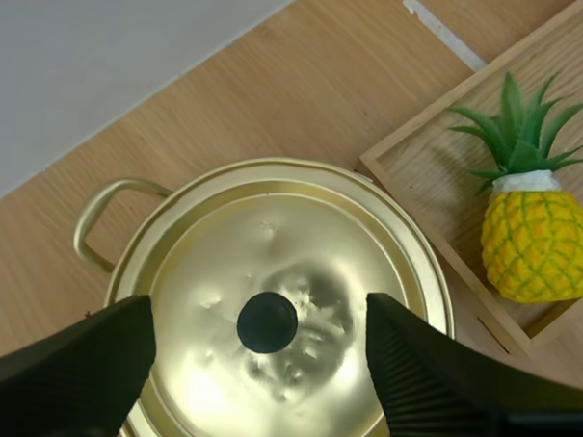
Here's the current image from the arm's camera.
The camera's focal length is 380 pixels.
Input: Distance between the black knob at <268, 321> and point <128, 109> please
Options: 17 inches | 33 inches | 9 inches | 5 inches
Output: 9 inches
Input: How far does point <393, 99> sit from point <311, 59>?
Options: 3 inches | 2 inches
Output: 3 inches
Input: When you look at this picture and think about how far things are from the camera, which would you say is nearer, point <325, 27> or the black knob at <268, 321>?
Options: the black knob at <268, 321> | point <325, 27>
Output: the black knob at <268, 321>
Input: Guess how far point <44, 296> is from the lens.
Options: 11 inches | 6 inches
Output: 11 inches
Input: Next, the distance between point <293, 311> and point <325, 27>.
Options: 9 inches | 7 inches
Output: 9 inches
